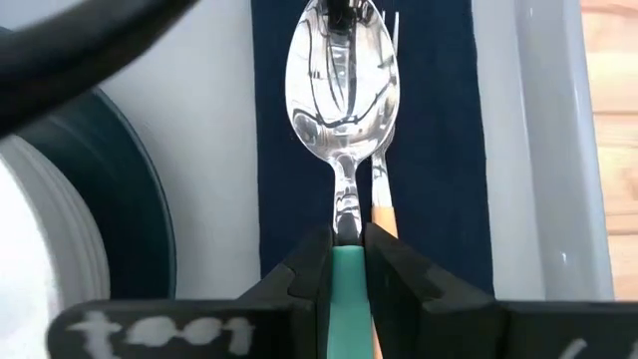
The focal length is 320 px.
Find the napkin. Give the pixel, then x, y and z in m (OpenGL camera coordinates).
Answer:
(439, 149), at (0.062, 0.018, -0.170)

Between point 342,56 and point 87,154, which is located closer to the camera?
point 342,56

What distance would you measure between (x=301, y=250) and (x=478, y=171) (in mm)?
128

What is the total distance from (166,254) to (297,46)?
3.87 inches

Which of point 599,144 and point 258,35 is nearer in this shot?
point 258,35

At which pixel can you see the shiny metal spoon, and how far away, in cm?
[342,194], 10.9 cm

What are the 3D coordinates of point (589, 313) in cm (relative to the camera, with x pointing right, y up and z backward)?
(3.0, -1.5, -3.6)

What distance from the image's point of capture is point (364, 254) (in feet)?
0.33

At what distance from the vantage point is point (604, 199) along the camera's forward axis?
7.59 inches

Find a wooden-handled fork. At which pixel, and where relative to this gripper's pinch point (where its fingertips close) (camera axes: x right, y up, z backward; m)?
[383, 205], offset (0.021, 0.007, -0.053)

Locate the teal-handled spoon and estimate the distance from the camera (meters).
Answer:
(343, 70), 0.114 meters

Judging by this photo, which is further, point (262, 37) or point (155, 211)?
point (262, 37)

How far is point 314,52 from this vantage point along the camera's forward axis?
0.12 metres

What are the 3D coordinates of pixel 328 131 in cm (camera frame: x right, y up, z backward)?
(0.3, 1.8, -11.5)

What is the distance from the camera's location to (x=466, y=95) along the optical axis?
17.4cm

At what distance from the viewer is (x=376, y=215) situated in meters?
0.16

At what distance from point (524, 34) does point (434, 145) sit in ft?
0.28

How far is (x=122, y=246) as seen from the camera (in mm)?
142

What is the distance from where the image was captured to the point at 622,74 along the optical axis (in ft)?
0.66

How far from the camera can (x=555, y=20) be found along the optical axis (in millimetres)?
172

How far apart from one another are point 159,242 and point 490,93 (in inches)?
7.27
